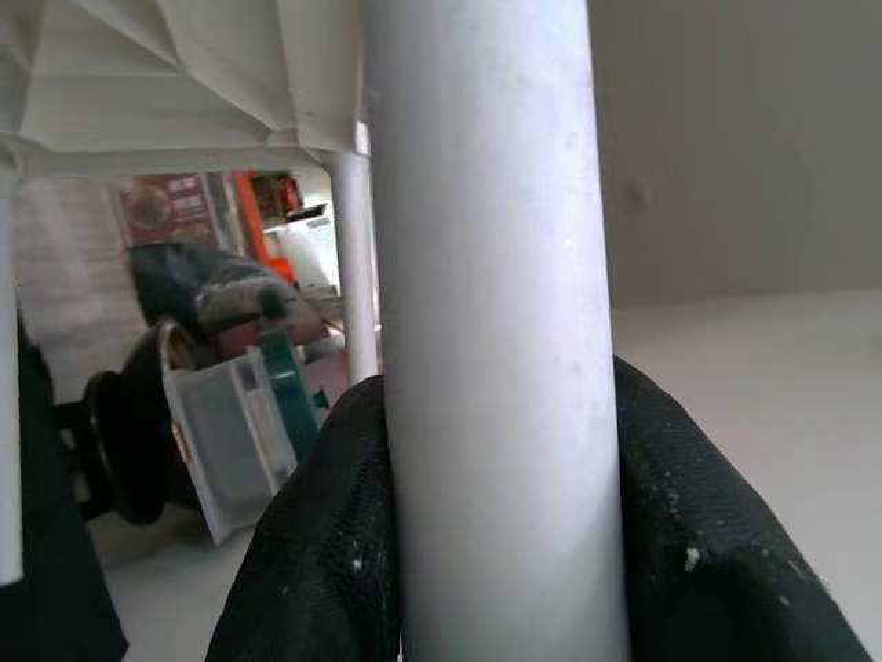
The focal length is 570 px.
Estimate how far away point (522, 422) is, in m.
0.062
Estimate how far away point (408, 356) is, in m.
0.066
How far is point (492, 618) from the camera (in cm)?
6.3
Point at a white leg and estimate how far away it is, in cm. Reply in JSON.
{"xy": [500, 406], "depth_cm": 6.2}
